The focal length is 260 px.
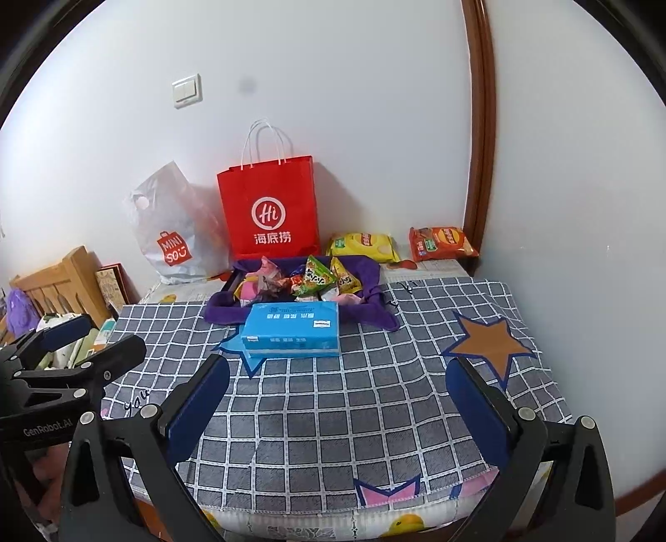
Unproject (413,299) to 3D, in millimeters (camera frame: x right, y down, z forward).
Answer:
(156, 34, 523)

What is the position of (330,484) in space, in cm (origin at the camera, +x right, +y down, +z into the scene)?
(-1.0, 23.7, 23.6)

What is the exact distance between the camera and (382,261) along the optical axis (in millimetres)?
661

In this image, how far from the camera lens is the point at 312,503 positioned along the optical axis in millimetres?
214

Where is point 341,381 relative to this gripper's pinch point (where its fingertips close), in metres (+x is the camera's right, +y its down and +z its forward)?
(0.004, 0.111, 0.241)

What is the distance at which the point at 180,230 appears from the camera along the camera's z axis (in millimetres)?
540

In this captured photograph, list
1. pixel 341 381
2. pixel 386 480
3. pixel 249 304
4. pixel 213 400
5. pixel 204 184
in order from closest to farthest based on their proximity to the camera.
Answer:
pixel 213 400 < pixel 386 480 < pixel 341 381 < pixel 249 304 < pixel 204 184

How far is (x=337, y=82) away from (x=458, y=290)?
1.928 feet

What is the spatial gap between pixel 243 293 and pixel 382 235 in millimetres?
429

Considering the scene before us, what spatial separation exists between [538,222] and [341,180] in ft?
1.673

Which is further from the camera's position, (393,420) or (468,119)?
(468,119)

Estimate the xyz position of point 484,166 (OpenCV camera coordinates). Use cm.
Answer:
(41.4, -33.3, 58.7)

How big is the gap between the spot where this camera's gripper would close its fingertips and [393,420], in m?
0.239

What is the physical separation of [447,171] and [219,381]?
753mm

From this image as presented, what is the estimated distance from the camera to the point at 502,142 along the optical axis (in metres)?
0.501

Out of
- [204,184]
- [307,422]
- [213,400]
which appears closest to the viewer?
[213,400]

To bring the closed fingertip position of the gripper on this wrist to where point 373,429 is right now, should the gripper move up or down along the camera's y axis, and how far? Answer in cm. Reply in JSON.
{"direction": "down", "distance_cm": 15.5}

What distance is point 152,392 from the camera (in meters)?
0.324

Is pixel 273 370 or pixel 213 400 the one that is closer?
pixel 213 400

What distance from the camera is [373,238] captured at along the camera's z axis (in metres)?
0.697

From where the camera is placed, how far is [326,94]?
512 millimetres

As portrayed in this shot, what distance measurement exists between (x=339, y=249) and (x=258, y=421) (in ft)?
1.524

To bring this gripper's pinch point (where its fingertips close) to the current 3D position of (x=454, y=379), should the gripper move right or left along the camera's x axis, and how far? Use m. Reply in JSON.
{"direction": "right", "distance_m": 0.051}

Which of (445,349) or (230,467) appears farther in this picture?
(445,349)

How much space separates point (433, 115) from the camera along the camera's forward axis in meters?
0.547

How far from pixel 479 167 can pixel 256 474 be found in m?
0.839

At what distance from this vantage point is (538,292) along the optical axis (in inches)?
17.80
